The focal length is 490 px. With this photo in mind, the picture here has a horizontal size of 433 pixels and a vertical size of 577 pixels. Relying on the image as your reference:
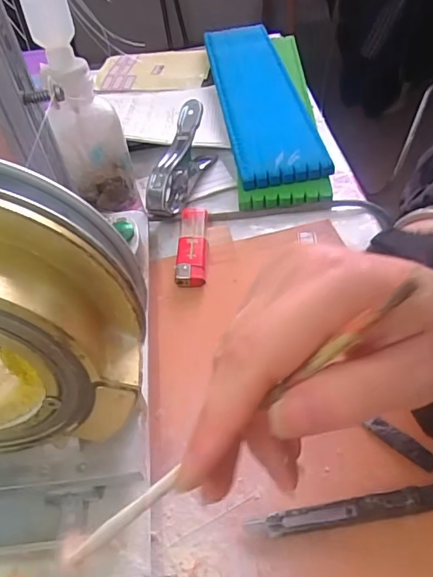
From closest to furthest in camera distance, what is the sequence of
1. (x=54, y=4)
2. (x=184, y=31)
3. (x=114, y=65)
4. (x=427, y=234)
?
(x=427, y=234) → (x=54, y=4) → (x=114, y=65) → (x=184, y=31)

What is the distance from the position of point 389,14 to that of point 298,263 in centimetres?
112.4

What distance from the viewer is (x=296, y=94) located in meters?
0.513

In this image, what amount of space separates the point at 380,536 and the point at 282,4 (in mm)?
1794

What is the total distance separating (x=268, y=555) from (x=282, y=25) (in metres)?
1.892

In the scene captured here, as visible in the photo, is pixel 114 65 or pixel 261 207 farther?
pixel 114 65

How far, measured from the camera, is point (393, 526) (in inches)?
9.64

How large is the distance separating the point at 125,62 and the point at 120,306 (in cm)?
57.8

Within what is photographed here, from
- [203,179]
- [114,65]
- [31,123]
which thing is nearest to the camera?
[31,123]

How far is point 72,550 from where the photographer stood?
0.177m

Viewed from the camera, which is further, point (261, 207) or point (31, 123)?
point (261, 207)

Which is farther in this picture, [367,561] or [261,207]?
[261,207]

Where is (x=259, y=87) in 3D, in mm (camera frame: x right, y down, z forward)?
(44, -215, 519)

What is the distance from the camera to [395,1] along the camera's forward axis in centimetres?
104.9

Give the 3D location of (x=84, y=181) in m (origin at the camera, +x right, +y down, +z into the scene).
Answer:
(-0.116, -0.094, 0.420)

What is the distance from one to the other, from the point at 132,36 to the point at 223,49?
1653 mm

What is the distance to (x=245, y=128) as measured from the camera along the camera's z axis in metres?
0.474

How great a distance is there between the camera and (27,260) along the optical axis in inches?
5.61

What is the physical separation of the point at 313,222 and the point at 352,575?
0.847 ft

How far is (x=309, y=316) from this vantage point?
15.9 cm

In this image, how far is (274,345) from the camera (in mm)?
157

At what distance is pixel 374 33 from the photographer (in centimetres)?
110.5

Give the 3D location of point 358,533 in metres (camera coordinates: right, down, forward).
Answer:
(0.071, 0.122, 0.245)
